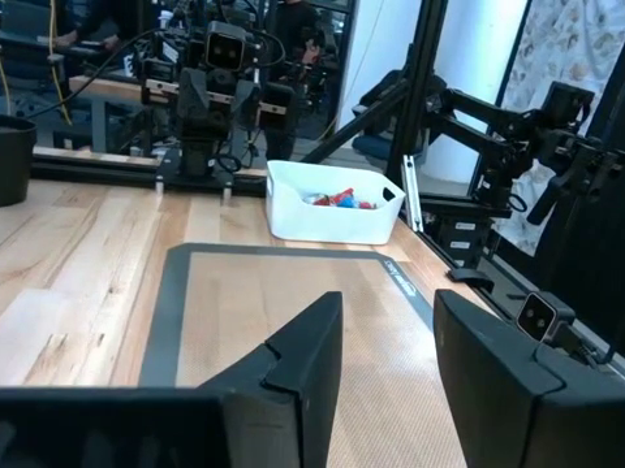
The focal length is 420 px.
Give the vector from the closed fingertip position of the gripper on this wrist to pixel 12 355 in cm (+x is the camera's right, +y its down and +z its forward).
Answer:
(-24.5, 7.1, 22.8)

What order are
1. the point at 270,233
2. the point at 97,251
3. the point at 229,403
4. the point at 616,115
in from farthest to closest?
the point at 616,115, the point at 270,233, the point at 97,251, the point at 229,403

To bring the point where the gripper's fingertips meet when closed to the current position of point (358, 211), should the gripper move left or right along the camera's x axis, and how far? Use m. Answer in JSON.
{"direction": "right", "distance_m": 0.047}

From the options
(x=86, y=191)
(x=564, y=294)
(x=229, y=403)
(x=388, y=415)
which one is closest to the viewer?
(x=229, y=403)

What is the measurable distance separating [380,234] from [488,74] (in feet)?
9.14

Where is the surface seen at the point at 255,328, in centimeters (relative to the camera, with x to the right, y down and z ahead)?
(-5.2, 8.9, 40.5)

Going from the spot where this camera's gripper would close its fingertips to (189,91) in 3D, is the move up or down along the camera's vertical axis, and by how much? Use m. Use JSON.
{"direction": "up", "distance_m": 0.194}

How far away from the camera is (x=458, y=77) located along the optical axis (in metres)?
3.25

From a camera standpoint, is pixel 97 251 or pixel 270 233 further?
pixel 270 233

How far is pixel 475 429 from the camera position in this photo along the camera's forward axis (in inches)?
3.02

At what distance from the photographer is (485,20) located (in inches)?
116.02

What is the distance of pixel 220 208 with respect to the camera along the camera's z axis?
2.233ft

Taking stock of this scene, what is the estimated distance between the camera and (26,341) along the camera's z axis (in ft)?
1.16

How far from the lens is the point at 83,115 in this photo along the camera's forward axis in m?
2.51

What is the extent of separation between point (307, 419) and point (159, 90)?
55.7 centimetres

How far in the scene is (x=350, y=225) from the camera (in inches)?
24.11

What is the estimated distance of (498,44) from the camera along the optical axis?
2.80 meters

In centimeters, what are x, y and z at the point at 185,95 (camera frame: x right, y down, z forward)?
(-15.4, -17.0, 53.5)

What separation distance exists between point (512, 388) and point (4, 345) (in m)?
0.39

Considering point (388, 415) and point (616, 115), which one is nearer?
point (388, 415)

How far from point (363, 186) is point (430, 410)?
44.3cm

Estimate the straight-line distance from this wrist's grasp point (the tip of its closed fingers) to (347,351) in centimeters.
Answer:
29.6

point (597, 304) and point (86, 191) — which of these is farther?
point (597, 304)

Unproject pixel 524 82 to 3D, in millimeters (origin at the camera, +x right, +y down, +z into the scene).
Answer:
(1341, -963, 2552)

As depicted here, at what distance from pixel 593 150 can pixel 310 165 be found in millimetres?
483

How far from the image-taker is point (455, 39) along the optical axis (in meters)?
3.28

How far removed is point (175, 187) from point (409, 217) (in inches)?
15.89
